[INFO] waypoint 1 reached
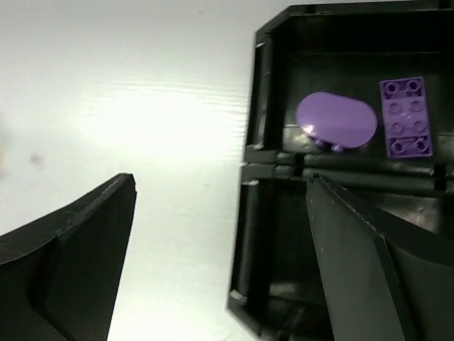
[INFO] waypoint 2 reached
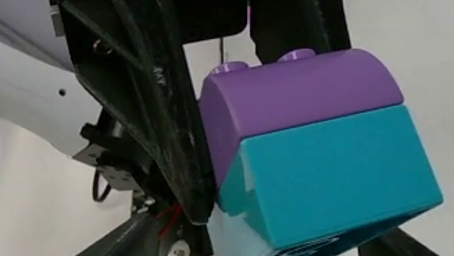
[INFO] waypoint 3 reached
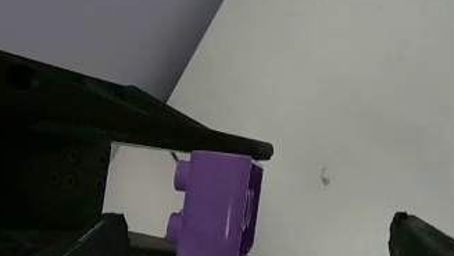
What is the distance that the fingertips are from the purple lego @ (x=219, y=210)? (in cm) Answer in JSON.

{"answer_cm": 1.1}

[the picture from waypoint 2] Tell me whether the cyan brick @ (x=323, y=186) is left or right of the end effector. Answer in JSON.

{"answer": "right"}

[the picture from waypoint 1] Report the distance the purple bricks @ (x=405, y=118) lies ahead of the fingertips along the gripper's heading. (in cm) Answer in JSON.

{"answer_cm": 12.5}

